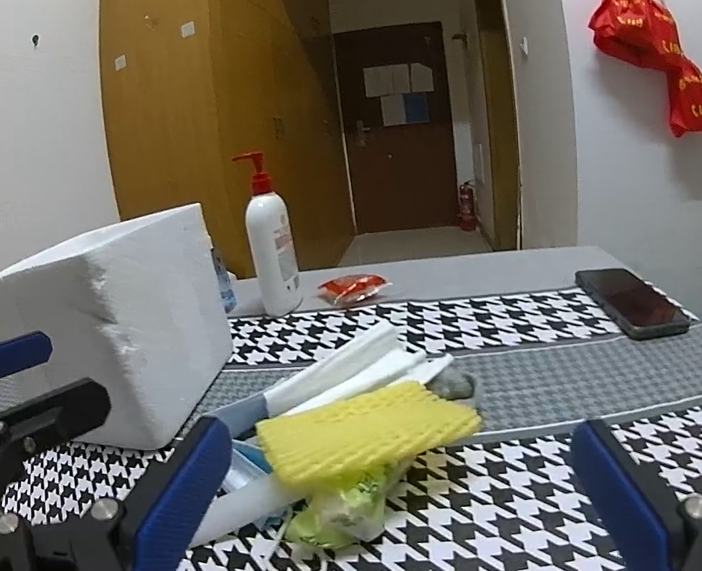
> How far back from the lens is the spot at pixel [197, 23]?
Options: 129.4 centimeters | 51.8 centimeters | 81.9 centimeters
129.4 centimeters
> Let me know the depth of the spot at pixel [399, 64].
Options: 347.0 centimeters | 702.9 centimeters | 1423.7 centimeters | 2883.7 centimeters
347.0 centimeters
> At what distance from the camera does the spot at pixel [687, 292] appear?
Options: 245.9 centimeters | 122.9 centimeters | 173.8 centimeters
122.9 centimeters
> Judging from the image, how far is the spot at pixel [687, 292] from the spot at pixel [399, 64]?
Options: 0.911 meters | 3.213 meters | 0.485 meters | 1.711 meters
3.213 meters
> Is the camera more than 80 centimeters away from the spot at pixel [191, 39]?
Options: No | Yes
Yes
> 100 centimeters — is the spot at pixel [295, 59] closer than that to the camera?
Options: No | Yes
No
